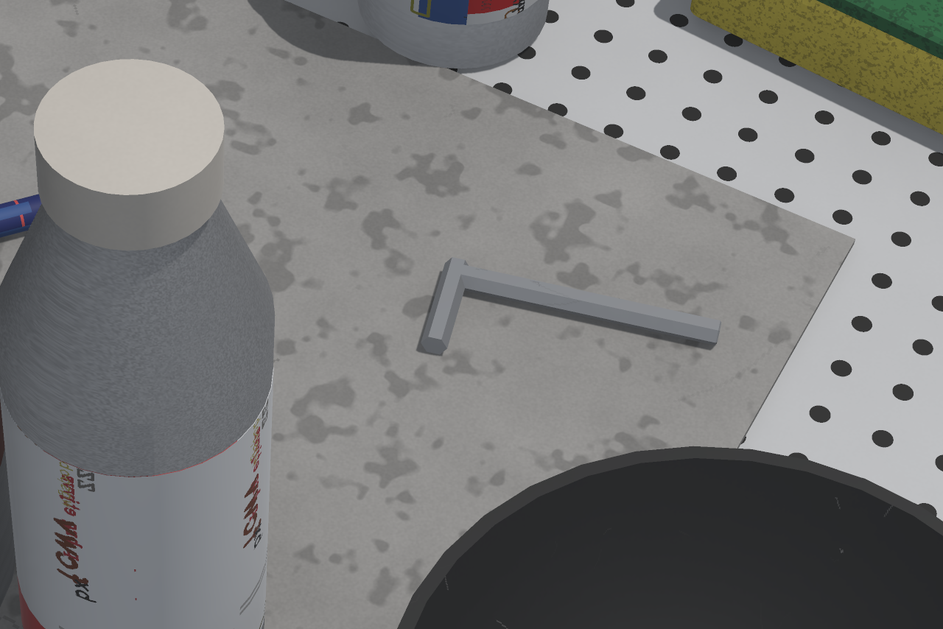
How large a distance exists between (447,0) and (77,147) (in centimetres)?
22.9

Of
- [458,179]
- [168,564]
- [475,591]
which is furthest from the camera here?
[458,179]

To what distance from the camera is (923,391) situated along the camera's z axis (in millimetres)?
584

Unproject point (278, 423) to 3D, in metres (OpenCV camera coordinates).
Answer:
(-0.042, 0.024, 0.561)

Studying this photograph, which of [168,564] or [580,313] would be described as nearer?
[168,564]

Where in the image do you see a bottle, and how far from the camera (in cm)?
[136,366], 42.1 cm

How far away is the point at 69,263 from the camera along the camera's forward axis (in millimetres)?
414

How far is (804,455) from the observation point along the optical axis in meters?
0.569

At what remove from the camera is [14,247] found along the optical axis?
1.927ft

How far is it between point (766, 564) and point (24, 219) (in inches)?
7.43

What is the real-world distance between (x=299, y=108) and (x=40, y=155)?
0.736ft

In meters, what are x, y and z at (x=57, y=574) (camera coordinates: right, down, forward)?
(-0.075, 0.047, 0.467)

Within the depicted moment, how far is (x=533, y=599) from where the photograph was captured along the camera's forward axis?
510 mm

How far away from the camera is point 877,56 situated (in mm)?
631

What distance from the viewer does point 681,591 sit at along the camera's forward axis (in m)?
0.523

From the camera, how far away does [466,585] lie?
0.498 metres

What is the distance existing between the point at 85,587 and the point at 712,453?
0.130m
